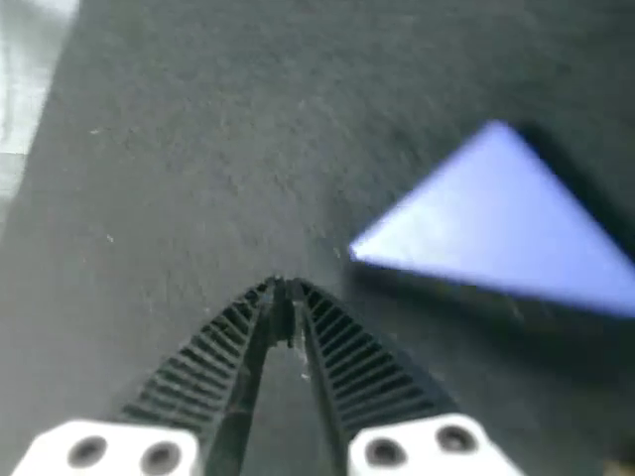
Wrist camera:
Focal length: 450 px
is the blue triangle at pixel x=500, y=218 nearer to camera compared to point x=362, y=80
Yes.
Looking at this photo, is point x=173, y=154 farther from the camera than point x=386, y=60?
Yes.
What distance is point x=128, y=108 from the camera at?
0.207 m.
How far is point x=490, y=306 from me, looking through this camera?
0.116 m.
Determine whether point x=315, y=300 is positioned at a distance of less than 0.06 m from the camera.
No.
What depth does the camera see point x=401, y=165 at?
0.126 m.
